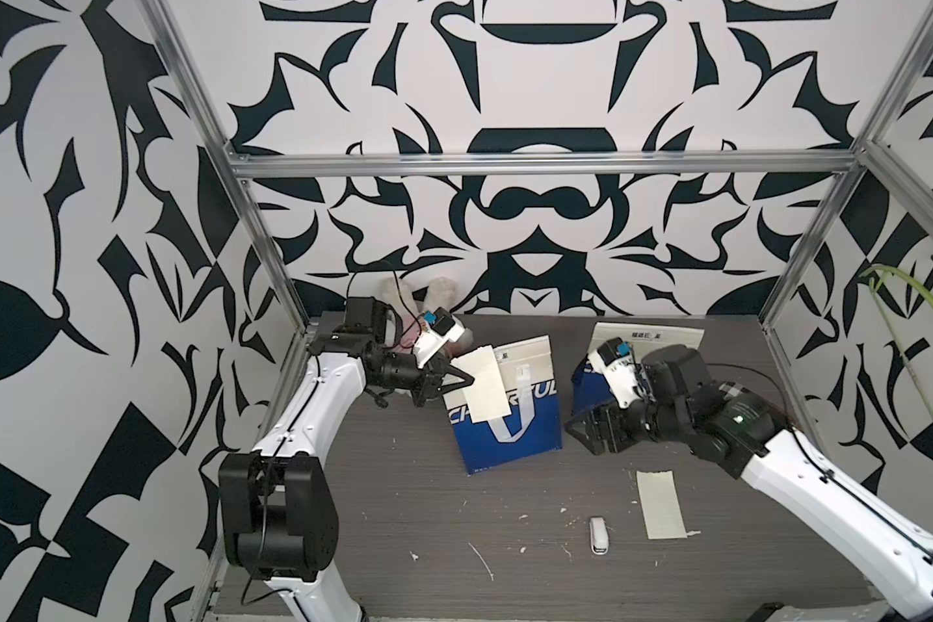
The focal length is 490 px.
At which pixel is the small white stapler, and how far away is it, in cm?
(600, 543), 84.7 cm
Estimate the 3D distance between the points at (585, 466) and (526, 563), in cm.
21.8
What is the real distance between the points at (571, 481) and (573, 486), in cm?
1.0
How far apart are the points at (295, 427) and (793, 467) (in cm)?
50.6
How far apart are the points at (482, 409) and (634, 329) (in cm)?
30.1
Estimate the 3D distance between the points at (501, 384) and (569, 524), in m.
0.29
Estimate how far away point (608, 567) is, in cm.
85.5
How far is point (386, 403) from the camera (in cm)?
73.4
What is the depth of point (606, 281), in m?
1.20
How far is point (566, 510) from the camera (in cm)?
91.6
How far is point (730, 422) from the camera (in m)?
0.52
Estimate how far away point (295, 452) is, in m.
0.49
